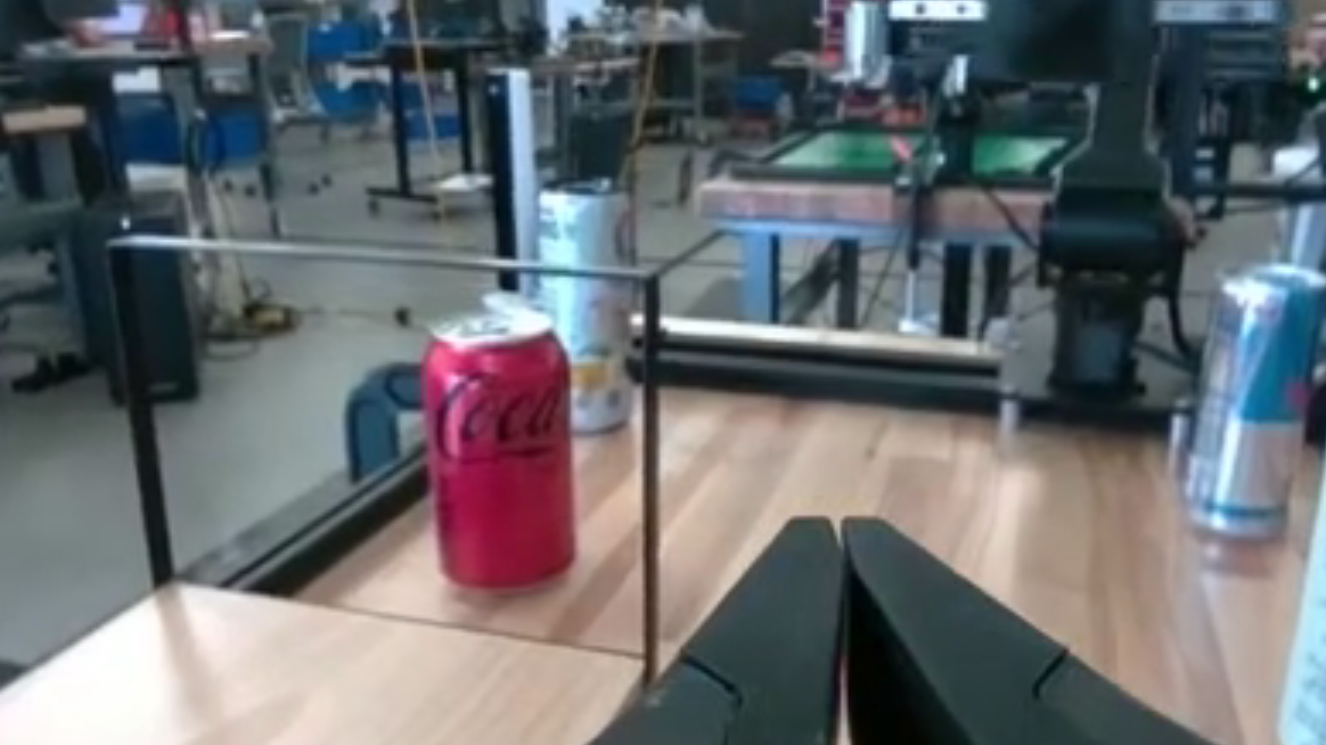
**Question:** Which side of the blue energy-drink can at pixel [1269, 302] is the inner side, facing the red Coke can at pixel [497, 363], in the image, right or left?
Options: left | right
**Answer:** left

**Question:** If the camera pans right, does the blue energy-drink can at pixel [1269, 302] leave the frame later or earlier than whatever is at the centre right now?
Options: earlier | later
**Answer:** later

